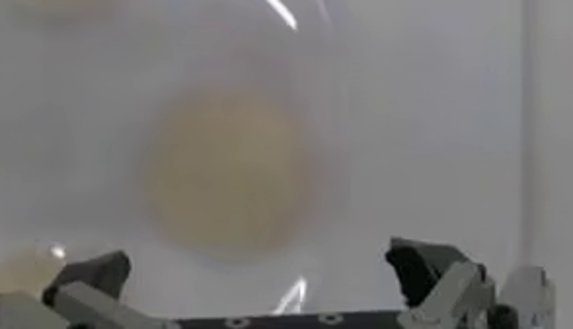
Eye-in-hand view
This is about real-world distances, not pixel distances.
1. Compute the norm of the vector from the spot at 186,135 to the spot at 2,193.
approx. 9.2 cm
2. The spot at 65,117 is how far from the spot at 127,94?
approx. 3.3 cm
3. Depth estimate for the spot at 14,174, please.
approx. 28.1 cm
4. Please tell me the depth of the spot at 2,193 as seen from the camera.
approx. 27.9 cm
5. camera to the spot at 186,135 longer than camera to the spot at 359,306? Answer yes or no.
no
